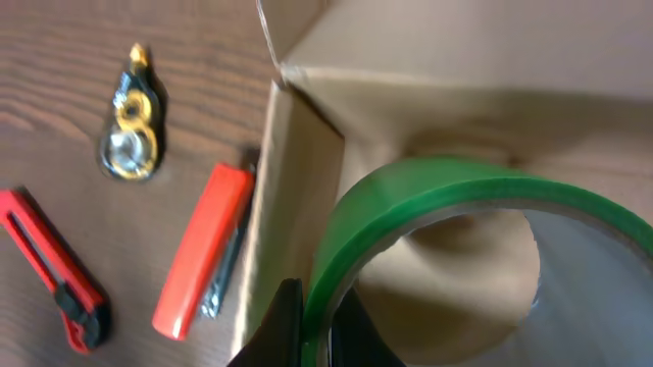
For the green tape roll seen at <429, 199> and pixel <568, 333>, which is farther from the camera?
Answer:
Pixel <568, 333>.
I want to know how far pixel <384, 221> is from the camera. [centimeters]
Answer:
7.2 centimeters.
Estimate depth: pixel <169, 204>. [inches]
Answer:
9.2 inches.
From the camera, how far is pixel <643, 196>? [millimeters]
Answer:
159 millimeters.
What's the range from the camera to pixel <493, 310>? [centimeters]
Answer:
16.4 centimeters.
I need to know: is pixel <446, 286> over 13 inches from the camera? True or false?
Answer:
False.
